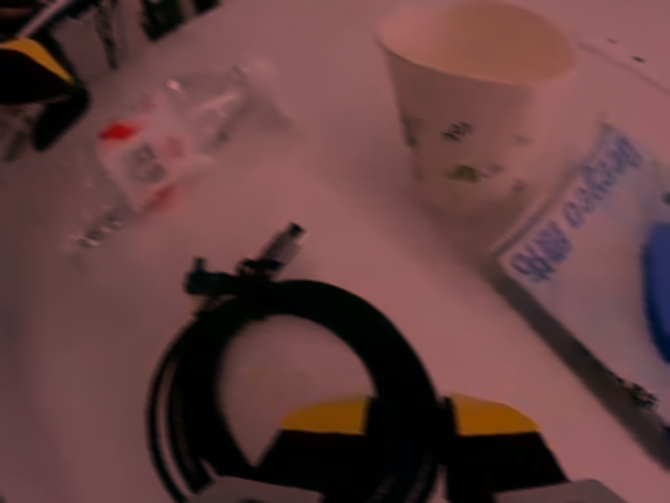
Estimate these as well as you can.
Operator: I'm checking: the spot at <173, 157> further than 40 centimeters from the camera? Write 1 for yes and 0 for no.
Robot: 0
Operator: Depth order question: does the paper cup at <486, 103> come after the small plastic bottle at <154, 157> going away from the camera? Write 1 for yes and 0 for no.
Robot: 0
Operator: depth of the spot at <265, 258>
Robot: 14.9 centimeters
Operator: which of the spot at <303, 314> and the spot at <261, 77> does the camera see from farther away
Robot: the spot at <261, 77>
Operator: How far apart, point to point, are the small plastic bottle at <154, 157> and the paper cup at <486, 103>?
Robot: 17.0 centimeters
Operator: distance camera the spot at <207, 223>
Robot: 19.3 centimeters
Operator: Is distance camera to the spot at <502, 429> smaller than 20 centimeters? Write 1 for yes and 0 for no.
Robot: 1
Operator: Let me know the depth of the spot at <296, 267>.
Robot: 16.5 centimeters
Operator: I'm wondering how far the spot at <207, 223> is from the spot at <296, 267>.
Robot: 6.3 centimeters
